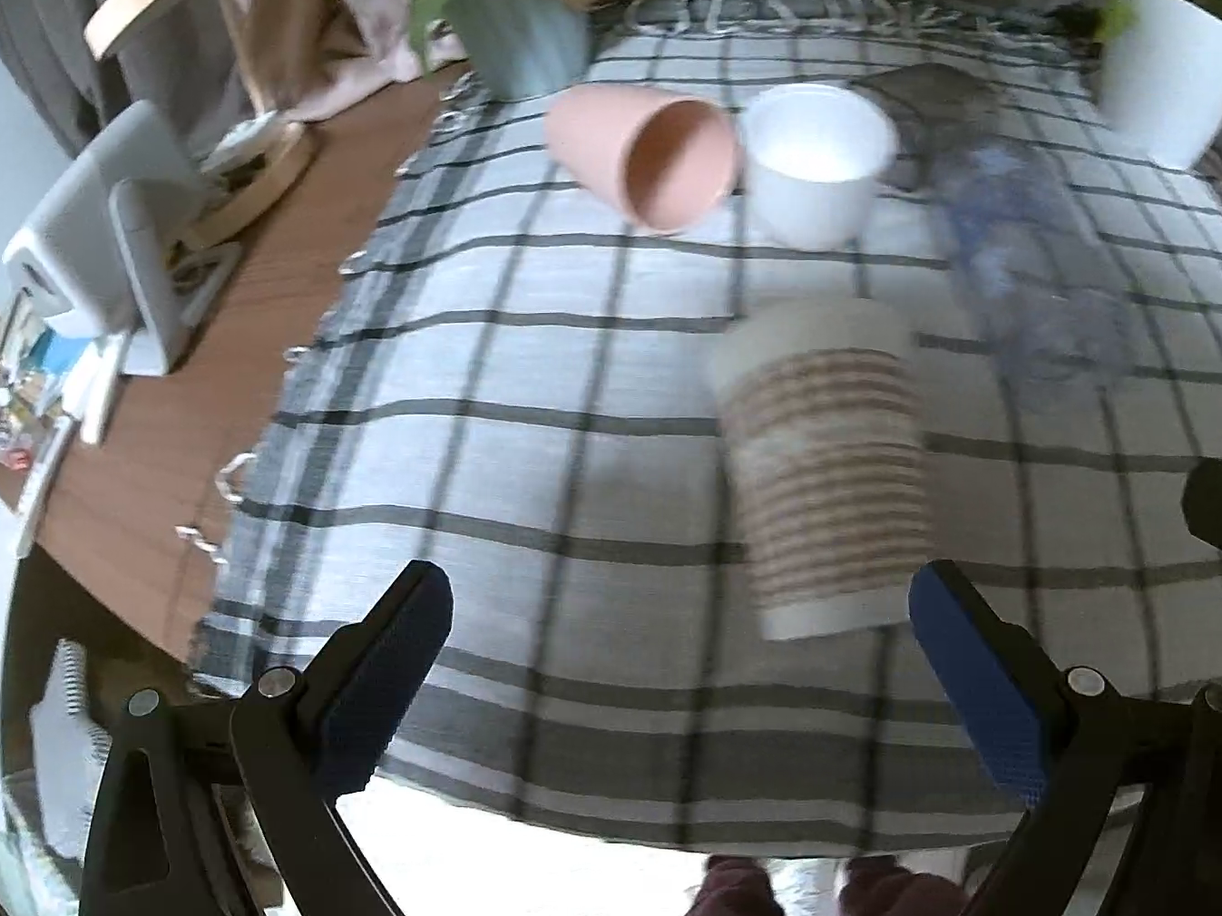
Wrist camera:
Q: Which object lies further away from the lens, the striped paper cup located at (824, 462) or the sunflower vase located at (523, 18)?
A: The sunflower vase is the more distant one.
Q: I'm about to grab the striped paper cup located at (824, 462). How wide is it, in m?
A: roughly 0.061 m
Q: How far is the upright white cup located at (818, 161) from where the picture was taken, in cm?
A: About 22.5 cm from the camera.
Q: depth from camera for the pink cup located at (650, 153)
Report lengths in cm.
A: 27.5 cm or so.
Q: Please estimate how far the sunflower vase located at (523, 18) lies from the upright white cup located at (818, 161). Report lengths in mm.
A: Roughly 277 mm.
